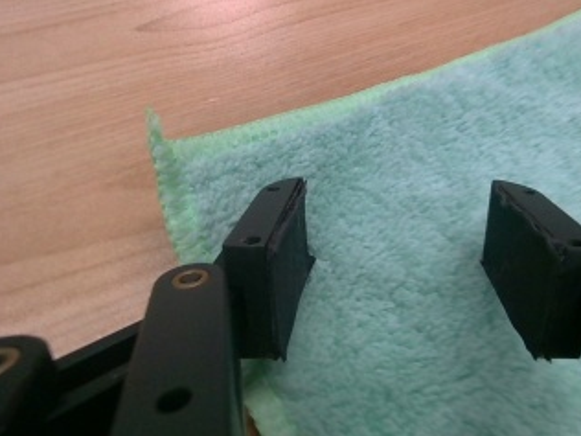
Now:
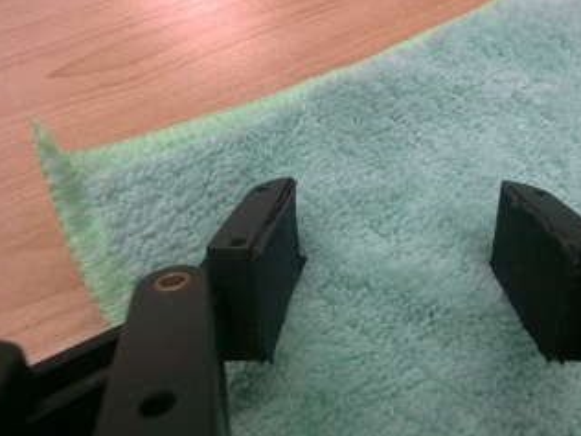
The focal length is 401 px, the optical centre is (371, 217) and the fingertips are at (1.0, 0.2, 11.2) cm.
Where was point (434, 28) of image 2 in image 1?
[499, 45]
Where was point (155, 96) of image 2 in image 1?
[236, 59]
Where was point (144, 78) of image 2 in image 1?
[225, 41]
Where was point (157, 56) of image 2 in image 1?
[237, 21]
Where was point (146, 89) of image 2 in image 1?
[227, 51]
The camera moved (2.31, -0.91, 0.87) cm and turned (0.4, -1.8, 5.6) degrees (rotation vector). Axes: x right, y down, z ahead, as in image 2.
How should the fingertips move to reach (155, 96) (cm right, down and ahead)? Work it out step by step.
Same point in image 1: (236, 59)
Lens distortion: small
Corrected for the turn = (236, 59) rotated by (-0.4, 1.8, -5.6) degrees = (236, 77)
Shift in x = 236 - 155 = 81 px
Pixels from centre = 236 - 371 = -135 px
Depth = (focal length × move right - pixels from centre × move ahead) / shift = (401 × 2.31 - (-135) × 0.87) / 81 = (926.31 - (-117.45)) / 81 = 1043.76 / 81 = 12.9 cm
Right of the camera = (x - centre x) × depth / focal length = (155 - 371) × 12.9 / 401 = -6.9 cm
Down from the camera = (y - centre y) × depth / focal length = (96 - 217) × 12.9 / 401 = -3.9 cm
From the fingertips = (right, down, depth) - fingertips = (-6.9, -3.9, 12.9) - (1.0, 0.2, 11.2) = (-7.9, -4.1, 1.7) cm
Would closing now pinch that exact spot? no
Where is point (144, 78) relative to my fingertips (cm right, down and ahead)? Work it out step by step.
Same point in image 1: (225, 41)
Lens distortion: small
Corrected for the turn = (225, 41) rotated by (-0.4, 1.8, -5.6) degrees = (223, 61)
Shift in x = 223 - 144 = 79 px
Pixels from centre = 223 - 371 = -148 px
Depth = (focal length × move right - pixels from centre × move ahead) / shift = (401 × 2.31 - (-148) × 0.87) / 79 = (926.31 - (-128.76)) / 79 = 1055.07 / 79 = 13.4 cm
Right of the camera = (x - centre x) × depth / focal length = (144 - 371) × 13.4 / 401 = -7.6 cm
Down from the camera = (y - centre y) × depth / focal length = (78 - 217) × 13.4 / 401 = -4.6 cm
From the fingertips = (right, down, depth) - fingertips = (-7.6, -4.6, 13.4) - (1.0, 0.2, 11.2) = (-8.6, -4.8, 2.2) cm
Would closing now pinch that exact spot? no
